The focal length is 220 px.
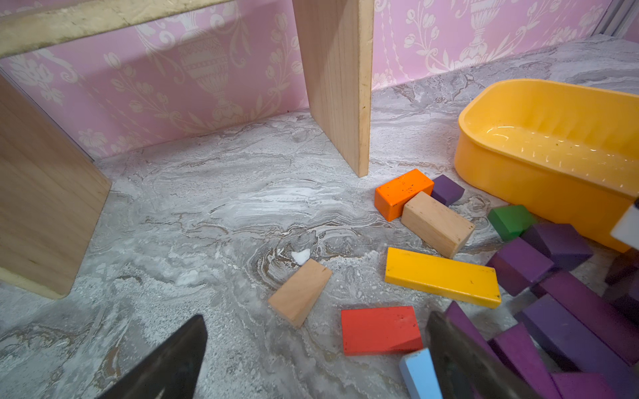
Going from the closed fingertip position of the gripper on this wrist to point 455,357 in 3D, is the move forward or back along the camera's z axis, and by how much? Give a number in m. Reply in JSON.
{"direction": "back", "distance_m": 0.019}

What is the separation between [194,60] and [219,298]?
1.286 feet

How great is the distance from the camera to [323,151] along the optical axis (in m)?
0.364

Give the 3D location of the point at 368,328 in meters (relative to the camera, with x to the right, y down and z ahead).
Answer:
(0.042, 0.100, 0.180)

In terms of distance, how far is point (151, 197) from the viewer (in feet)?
1.148

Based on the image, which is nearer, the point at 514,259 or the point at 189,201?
the point at 514,259

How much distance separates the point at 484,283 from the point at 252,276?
0.713ft

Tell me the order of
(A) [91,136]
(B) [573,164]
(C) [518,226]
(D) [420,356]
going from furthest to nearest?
(A) [91,136], (B) [573,164], (C) [518,226], (D) [420,356]

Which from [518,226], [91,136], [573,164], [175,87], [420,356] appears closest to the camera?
[420,356]

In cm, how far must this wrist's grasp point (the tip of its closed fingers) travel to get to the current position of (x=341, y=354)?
11.6

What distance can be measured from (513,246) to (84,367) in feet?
1.302

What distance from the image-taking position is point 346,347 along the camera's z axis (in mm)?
174

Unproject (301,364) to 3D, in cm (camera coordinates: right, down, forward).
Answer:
(-1.3, 13.0, 18.3)

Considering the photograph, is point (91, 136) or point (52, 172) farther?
point (91, 136)

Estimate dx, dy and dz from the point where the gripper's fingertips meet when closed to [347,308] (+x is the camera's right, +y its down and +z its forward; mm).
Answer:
(28, 46, 111)

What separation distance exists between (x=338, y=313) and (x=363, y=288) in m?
0.032

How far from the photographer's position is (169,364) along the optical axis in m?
0.072

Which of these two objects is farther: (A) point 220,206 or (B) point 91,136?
(B) point 91,136

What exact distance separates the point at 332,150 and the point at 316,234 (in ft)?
0.495

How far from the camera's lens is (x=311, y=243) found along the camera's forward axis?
0.256 meters

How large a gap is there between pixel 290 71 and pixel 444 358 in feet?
1.572

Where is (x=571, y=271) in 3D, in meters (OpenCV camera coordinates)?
(0.228, 0.063, 0.200)

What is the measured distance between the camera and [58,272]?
254 mm

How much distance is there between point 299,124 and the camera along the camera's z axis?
1.410ft

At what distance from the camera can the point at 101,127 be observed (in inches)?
17.69

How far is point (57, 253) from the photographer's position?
260 mm

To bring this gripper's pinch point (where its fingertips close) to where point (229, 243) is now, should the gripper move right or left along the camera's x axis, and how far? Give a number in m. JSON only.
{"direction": "left", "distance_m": 0.106}
